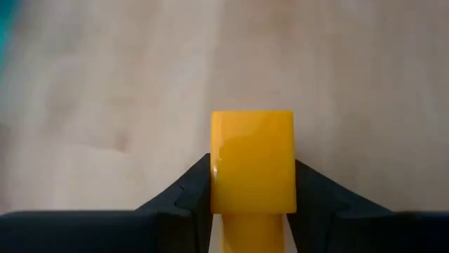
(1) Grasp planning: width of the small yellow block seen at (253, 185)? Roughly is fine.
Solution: That'd be about 3 cm.
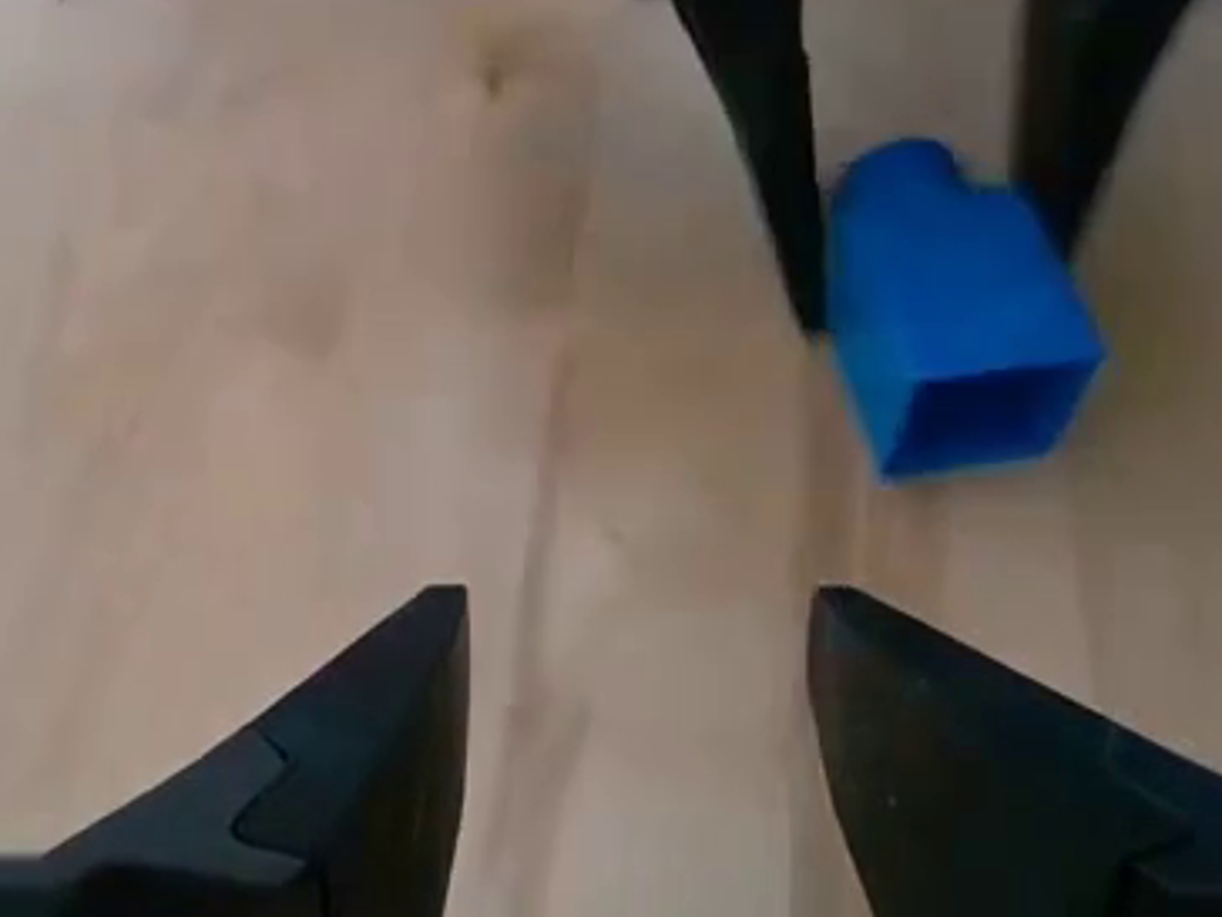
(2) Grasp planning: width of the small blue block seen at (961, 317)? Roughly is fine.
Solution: That'd be about 4 cm.
